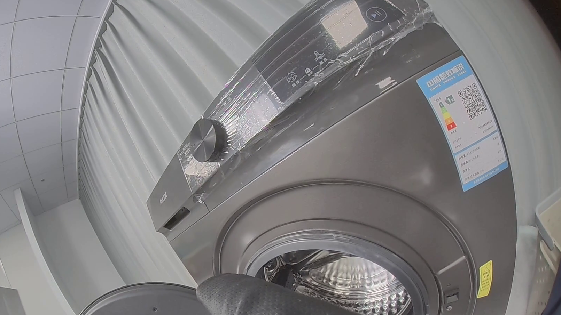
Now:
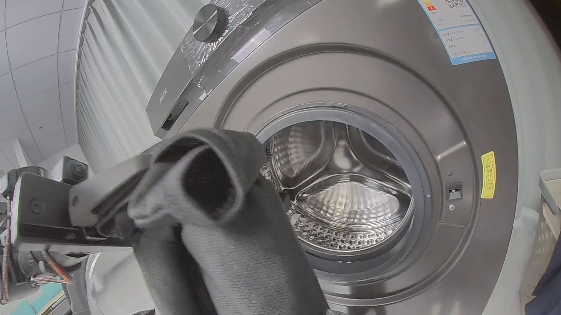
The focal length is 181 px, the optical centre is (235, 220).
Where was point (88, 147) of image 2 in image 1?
[88, 203]
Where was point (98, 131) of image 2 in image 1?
[98, 190]
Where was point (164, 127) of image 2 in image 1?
[166, 226]
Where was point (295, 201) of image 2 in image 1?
[298, 275]
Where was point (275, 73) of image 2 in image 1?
[278, 200]
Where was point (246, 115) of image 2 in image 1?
[249, 233]
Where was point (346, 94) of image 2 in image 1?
[349, 224]
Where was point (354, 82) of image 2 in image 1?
[358, 214]
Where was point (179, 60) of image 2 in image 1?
[178, 169]
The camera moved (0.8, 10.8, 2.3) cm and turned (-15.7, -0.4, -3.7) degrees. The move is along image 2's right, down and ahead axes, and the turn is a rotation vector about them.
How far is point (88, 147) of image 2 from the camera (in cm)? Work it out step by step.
Match in image 1: (88, 203)
Lens distortion: too large to triangulate
Depth ≈ 278.4 cm
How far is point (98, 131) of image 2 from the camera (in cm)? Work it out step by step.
Match in image 1: (98, 190)
Lens distortion: too large to triangulate
Depth ≈ 199.1 cm
